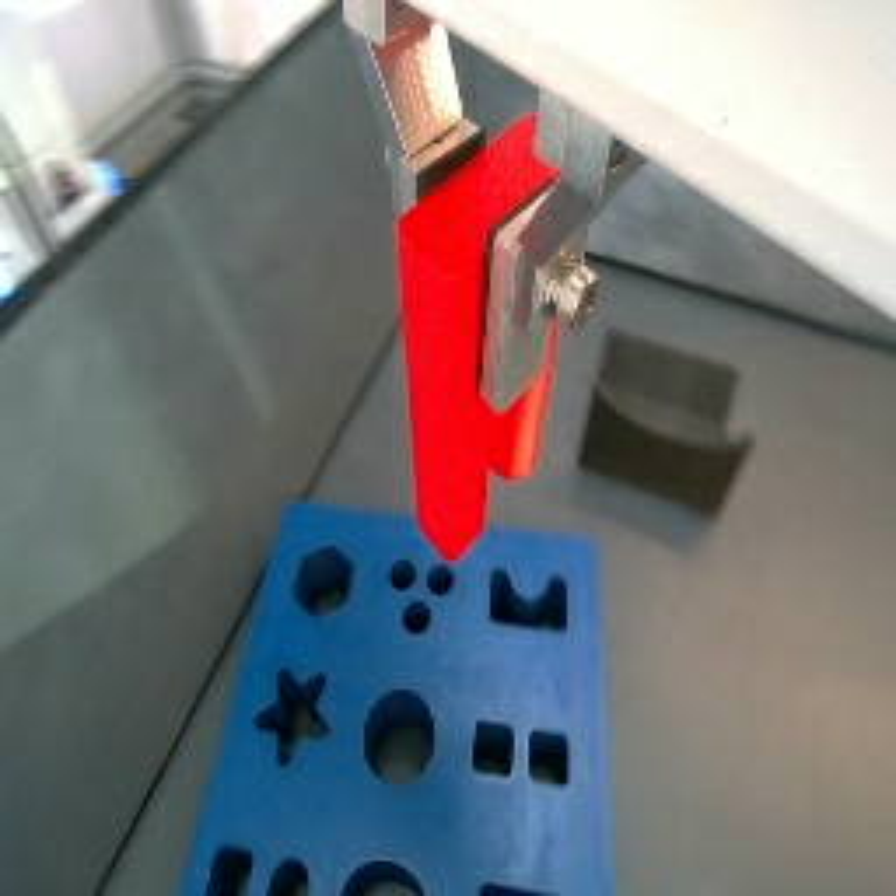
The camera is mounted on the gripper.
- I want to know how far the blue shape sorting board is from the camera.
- 36.7cm
